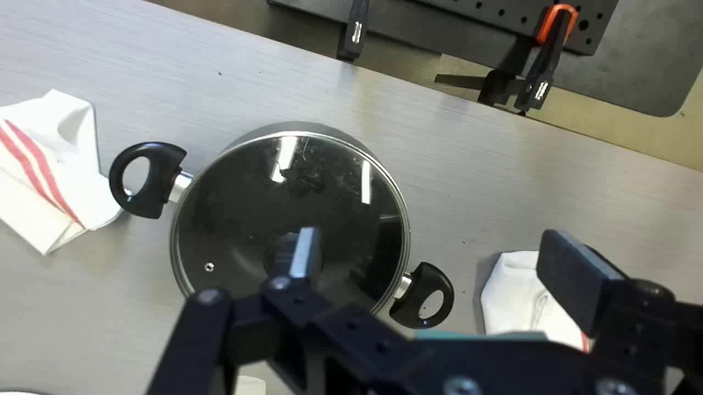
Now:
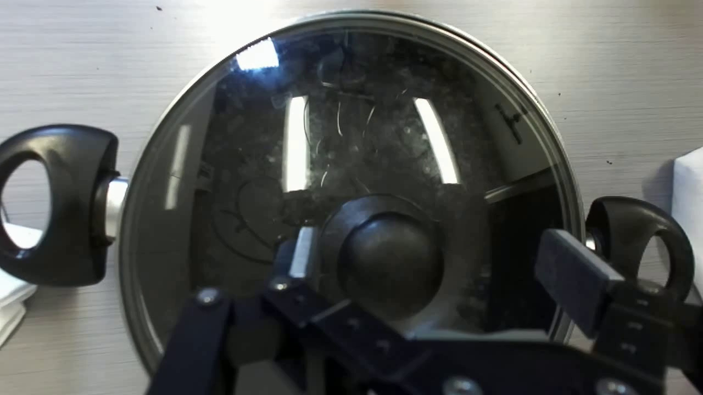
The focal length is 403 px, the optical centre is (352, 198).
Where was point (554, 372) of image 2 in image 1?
on the gripper
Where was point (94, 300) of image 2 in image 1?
[139, 225]
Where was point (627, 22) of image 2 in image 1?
[508, 167]
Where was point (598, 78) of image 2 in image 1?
[477, 193]
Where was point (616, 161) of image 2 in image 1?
[469, 242]
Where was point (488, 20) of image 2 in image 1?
[423, 140]
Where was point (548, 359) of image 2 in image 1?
on the gripper
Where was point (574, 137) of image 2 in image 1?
[449, 222]
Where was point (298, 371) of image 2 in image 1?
on the gripper
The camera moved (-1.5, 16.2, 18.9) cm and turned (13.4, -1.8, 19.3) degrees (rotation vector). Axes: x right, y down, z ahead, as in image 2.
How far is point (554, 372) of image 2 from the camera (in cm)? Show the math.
Match in image 1: it moves with the camera, so can't triangulate
Depth by eye ≈ 8.7 cm
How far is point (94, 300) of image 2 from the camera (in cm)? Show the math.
Match in image 1: (139, 225)
Lens distortion: small
Corrected for the turn = (139, 225) rotated by (-13.4, 1.8, -19.3) degrees = (180, 392)
Parallax in y = 392 − 300 = 92 px
Pixels from centre = 392 − 198 = 194 px
Depth = (focal length × move down − pixels from centre × move ahead) ÷ parallax = (403 × 16.2 − 194 × 18.9) ÷ 92 = (6528.6 − 3666.6) ÷ 92 = 2862 ÷ 92 = 31.1 cm
